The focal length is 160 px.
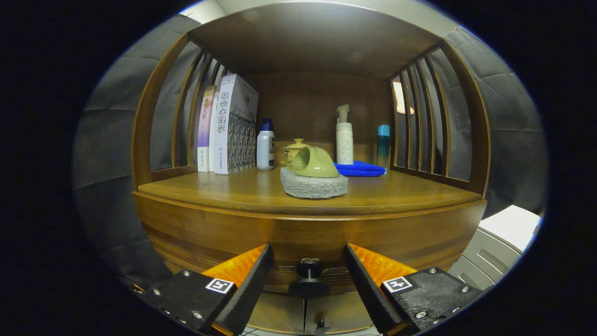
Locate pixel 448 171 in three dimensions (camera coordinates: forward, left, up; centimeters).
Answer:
(22.7, -30.3, -0.1)

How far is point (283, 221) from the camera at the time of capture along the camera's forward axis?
134 millimetres

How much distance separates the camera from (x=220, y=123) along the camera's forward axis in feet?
1.103

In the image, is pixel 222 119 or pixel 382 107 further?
pixel 382 107

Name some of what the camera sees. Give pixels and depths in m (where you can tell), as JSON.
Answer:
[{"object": "round drawer knob", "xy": [308, 285]}, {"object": "shiny wooden cabinet", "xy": [308, 230], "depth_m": 0.133}, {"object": "folded cloth", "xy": [359, 169]}, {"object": "green plastic scoop", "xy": [314, 163]}, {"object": "tall white book", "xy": [233, 125]}, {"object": "grey rough sponge", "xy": [313, 185]}]

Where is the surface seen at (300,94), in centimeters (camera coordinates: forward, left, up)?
(57.0, -0.4, 32.2)

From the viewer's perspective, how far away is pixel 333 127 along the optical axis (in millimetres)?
579

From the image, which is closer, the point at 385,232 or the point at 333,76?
the point at 385,232

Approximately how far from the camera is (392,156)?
18.71 inches

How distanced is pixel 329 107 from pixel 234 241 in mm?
580

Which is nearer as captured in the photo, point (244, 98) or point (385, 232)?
point (385, 232)

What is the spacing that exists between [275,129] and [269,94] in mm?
169

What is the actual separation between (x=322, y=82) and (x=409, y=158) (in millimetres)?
448

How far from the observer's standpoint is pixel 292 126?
59.0 cm

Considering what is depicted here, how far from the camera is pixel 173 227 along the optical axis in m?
0.145

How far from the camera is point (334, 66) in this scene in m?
0.421

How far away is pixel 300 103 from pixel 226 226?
56.0 centimetres

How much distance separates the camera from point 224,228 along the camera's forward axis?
13.9cm
